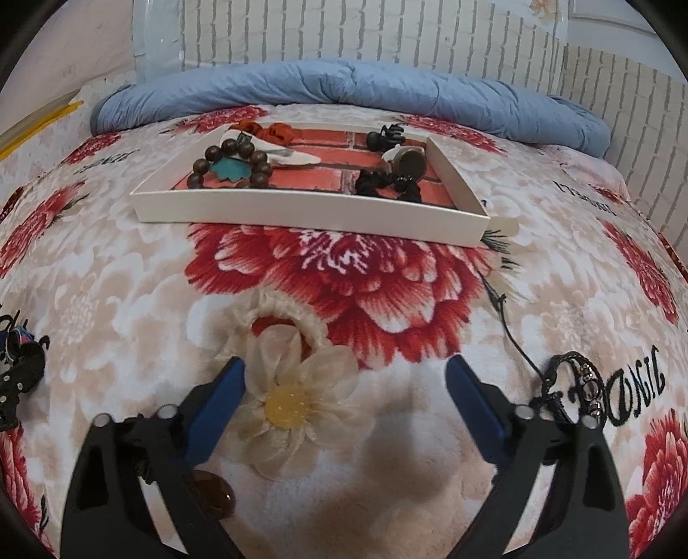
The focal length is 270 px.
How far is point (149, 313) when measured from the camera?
5.62 inches

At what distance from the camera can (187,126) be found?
49.3 centimetres

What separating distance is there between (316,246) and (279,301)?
7.7 cm

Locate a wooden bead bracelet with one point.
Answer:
[234,165]

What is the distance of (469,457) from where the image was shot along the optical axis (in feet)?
0.329

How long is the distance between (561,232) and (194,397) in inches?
15.65

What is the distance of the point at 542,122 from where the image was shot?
0.545 m

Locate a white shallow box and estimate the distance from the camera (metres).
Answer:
(310,210), 0.197 metres

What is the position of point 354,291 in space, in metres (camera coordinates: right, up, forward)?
(0.006, -0.006, 0.173)

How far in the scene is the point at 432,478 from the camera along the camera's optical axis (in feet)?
0.308

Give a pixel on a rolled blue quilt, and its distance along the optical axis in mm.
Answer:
(344, 92), 592 mm

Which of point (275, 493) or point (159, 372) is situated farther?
point (159, 372)

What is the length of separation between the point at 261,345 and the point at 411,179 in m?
0.229

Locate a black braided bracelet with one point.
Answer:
(572, 387)

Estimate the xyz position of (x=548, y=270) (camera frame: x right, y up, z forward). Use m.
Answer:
(0.202, 0.011, 0.206)

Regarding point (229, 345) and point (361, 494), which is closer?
point (361, 494)

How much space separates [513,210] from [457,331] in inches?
8.79

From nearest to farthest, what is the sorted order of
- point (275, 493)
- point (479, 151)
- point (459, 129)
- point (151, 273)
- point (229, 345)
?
point (275, 493) → point (229, 345) → point (151, 273) → point (479, 151) → point (459, 129)

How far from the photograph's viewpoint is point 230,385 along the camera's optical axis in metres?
0.092

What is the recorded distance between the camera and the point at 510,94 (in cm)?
57.3

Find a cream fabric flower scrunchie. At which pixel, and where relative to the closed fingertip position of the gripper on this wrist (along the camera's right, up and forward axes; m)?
(292,387), offset (-0.022, -0.006, -0.030)

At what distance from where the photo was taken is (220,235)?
0.199 m
